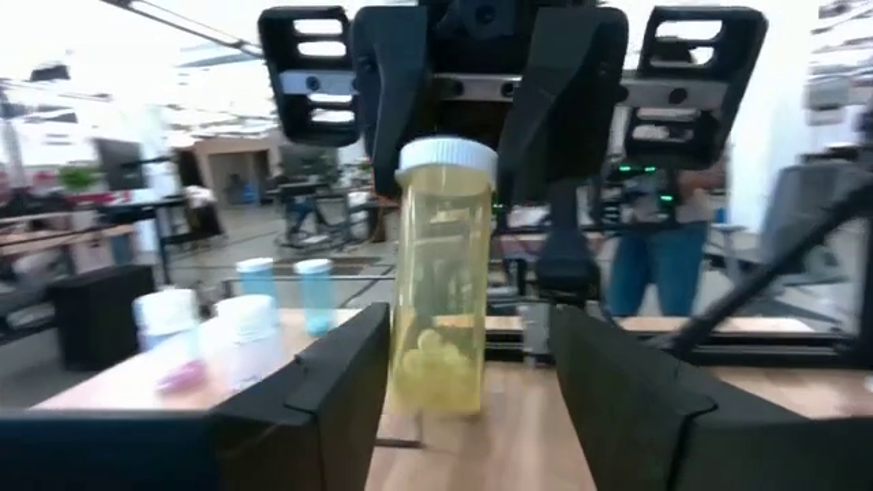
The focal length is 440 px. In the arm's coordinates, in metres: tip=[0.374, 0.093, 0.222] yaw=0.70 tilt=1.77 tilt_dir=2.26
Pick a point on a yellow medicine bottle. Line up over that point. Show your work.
Yellow medicine bottle: at (437, 295)
Where the gripper would land: (480, 326)
Error right in the image ≈ -0.010 m
Error up in the image ≈ -0.006 m (measured parallel to the ground, though from here the point appears above the landing spot)
Image right, in the arm's axes = (cos(yaw), sin(yaw)) = (cos(0.70), sin(0.70)) = (0.765, 0.644)
Image up, in the arm's axes = (-sin(yaw), cos(yaw)) = (-0.644, 0.765)
Move = error right · image right + error up · image up = -0.010 · (0.765, 0.644) + (-0.006) · (-0.644, 0.765) = (-0.004, -0.011) m
New position = tip + move = (0.374, 0.093) + (-0.004, -0.011) = (0.370, 0.082) m
Distance to move = √((-0.004)² + (-0.011)²) = 0.012 m
Lined up before moving (within 0.02 m)? 0.012 < 0.02, so yes
